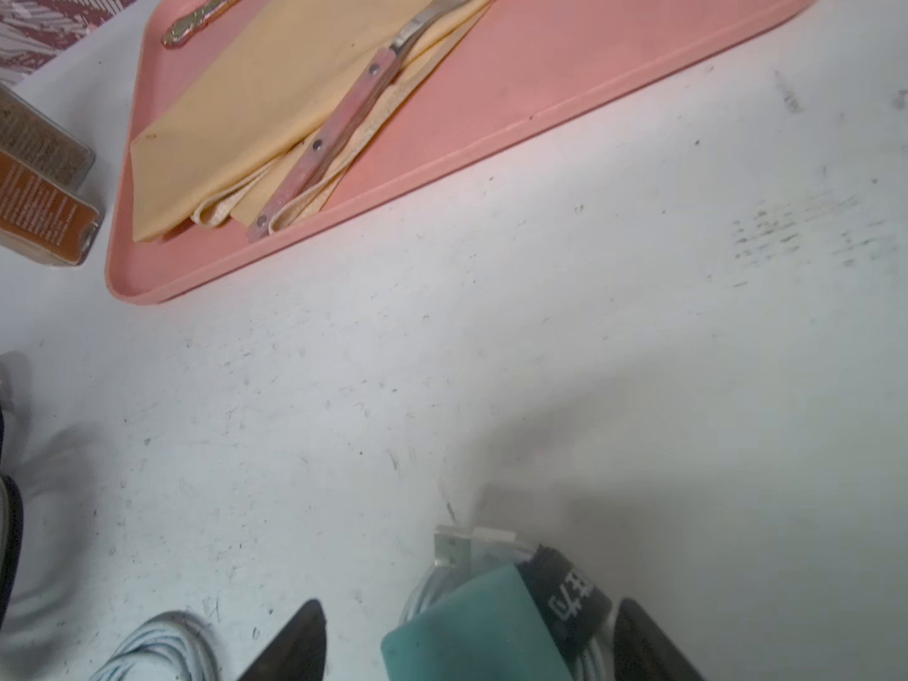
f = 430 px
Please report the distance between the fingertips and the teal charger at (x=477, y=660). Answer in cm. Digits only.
1.5

